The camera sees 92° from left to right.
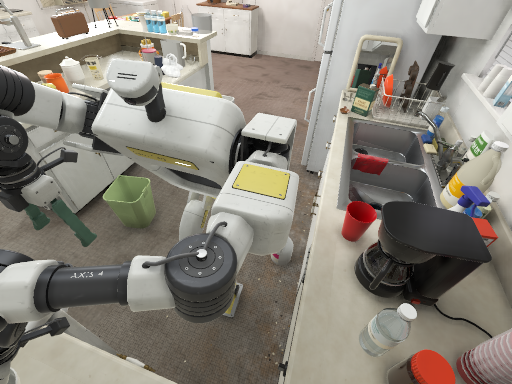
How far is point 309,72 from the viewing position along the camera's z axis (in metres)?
4.891

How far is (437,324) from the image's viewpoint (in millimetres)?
697

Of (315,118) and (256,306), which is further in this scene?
(315,118)

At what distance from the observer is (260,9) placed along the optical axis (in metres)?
5.111

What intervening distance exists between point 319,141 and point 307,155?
0.646 ft

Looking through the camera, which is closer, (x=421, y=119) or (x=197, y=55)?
(x=421, y=119)

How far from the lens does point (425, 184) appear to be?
1185 millimetres

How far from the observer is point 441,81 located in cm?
147.3

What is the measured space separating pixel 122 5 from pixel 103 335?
6.427 m

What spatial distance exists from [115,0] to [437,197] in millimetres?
6931

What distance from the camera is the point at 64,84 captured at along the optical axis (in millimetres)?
1752

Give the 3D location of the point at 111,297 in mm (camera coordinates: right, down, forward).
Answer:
(-196, 143, 336)

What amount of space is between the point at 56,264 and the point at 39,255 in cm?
198.6

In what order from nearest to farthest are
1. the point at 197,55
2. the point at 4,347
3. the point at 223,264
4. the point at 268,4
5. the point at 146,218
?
the point at 223,264 → the point at 4,347 → the point at 146,218 → the point at 197,55 → the point at 268,4

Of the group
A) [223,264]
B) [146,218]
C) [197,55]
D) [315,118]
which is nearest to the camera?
[223,264]

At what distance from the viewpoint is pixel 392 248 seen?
62.3 cm

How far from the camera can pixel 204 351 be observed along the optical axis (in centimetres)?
141.8

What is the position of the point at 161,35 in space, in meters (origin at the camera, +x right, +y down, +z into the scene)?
(-0.850, -1.407, 2.230)

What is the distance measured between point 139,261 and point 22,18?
5389 millimetres

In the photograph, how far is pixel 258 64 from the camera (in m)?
5.141

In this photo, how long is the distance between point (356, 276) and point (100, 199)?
2268 millimetres

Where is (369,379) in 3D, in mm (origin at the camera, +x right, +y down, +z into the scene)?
(275, 454, 601)
